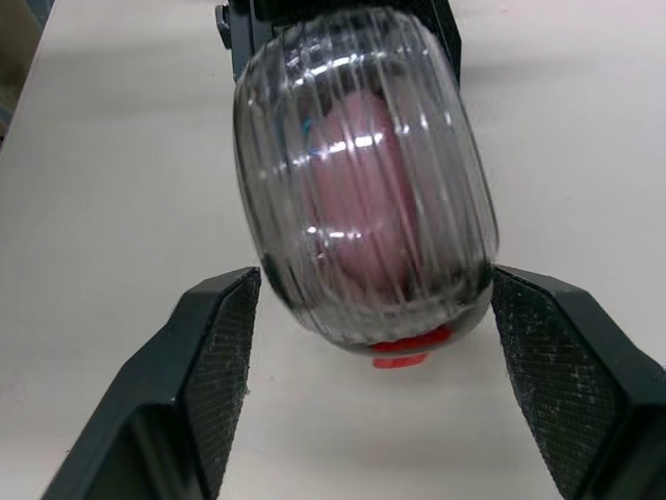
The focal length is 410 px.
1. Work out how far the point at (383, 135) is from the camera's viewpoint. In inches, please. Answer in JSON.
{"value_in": 3.3}
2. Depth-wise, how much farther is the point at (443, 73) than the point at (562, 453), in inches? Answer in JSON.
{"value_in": 0.8}
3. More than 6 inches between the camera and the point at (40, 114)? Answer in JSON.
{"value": true}
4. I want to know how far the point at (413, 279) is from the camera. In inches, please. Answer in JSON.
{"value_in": 3.4}
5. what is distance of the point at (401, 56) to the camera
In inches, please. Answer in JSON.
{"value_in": 3.5}
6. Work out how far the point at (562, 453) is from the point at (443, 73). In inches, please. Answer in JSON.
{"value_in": 3.1}
